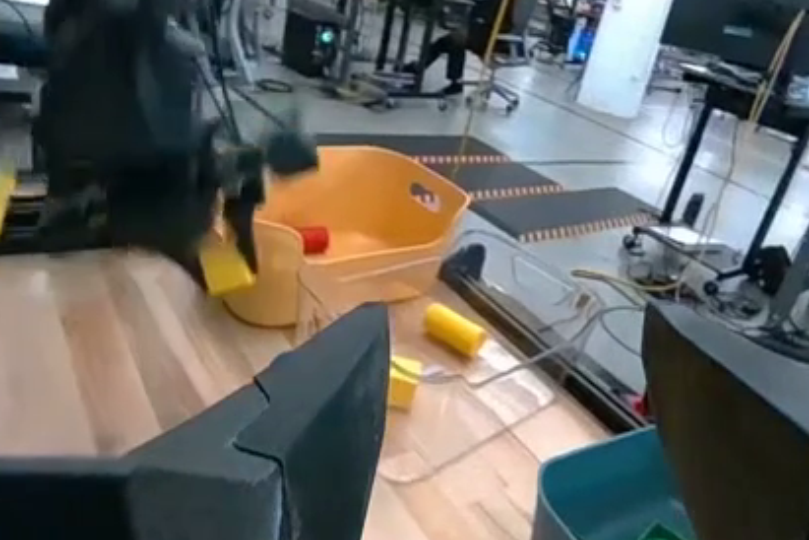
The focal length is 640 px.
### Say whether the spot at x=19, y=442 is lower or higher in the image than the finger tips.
lower

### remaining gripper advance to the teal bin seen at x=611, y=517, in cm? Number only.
27.7

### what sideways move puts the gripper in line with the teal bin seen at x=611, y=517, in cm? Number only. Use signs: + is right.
+10.9

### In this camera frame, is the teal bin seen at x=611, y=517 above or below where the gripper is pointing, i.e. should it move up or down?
down

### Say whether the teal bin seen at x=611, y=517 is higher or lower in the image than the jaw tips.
lower

